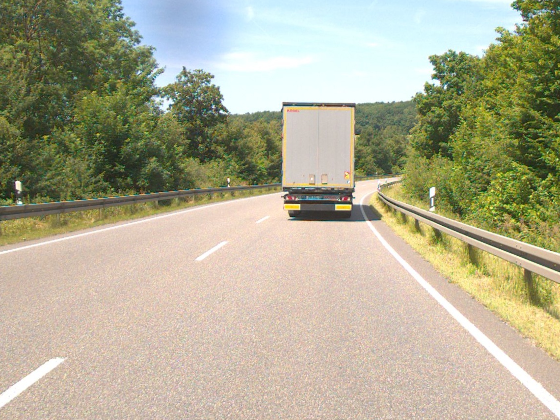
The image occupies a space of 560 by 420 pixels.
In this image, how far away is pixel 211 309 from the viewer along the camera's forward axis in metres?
9.32

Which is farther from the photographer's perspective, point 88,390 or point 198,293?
point 198,293

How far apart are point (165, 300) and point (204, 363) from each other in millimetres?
3411

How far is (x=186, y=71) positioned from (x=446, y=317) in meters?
67.5

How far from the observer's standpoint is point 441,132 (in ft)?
208

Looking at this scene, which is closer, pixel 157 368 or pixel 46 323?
pixel 157 368

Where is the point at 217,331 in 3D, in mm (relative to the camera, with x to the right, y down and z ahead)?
(-622, 1151, 8003)

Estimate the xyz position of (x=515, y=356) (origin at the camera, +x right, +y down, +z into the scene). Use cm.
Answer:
(207, 123, 690)

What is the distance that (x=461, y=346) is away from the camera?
24.2ft

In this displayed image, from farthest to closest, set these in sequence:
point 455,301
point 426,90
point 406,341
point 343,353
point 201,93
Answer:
point 201,93, point 426,90, point 455,301, point 406,341, point 343,353

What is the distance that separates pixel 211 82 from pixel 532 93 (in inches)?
2159

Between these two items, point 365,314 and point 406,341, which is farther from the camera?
point 365,314

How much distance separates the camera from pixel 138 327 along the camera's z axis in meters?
8.18

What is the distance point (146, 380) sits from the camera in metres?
6.08

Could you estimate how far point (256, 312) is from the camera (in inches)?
360

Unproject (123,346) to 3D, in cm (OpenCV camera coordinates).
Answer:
(-141, 117, 734)

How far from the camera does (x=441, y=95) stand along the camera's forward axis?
57.6 m

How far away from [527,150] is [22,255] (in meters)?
14.1

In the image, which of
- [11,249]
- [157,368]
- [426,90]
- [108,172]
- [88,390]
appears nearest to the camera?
[88,390]

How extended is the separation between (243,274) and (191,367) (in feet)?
20.6

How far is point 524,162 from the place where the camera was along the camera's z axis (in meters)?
23.2

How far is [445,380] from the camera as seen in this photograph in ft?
20.0

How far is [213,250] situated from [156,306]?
23.2ft
